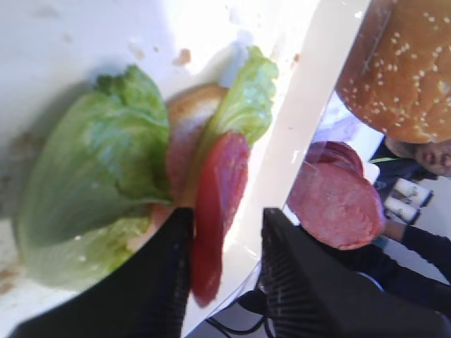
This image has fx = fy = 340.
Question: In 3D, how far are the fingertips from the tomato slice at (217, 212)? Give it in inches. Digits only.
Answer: 0.5

